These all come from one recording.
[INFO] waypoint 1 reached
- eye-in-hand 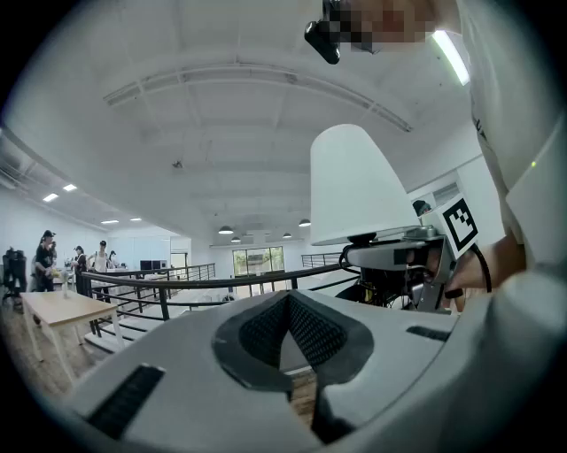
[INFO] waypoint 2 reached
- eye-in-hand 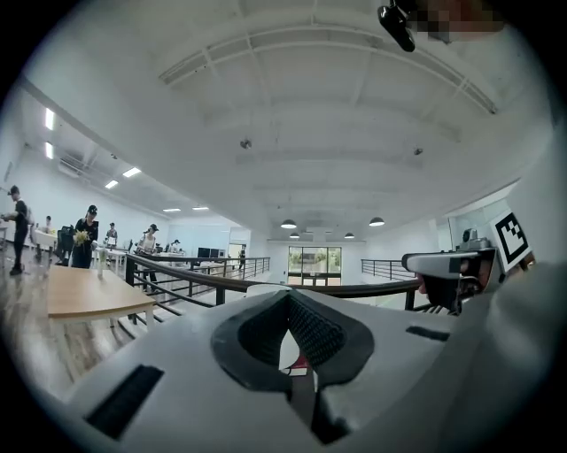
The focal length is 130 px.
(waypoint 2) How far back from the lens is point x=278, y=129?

251 centimeters

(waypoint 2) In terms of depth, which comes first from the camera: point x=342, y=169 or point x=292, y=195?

point x=342, y=169

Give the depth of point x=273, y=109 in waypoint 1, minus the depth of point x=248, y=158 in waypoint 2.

-138 centimeters

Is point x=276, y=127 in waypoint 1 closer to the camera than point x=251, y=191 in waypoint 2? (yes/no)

yes

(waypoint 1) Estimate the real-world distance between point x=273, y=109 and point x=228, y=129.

103 centimeters

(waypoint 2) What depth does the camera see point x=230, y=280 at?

92 centimeters

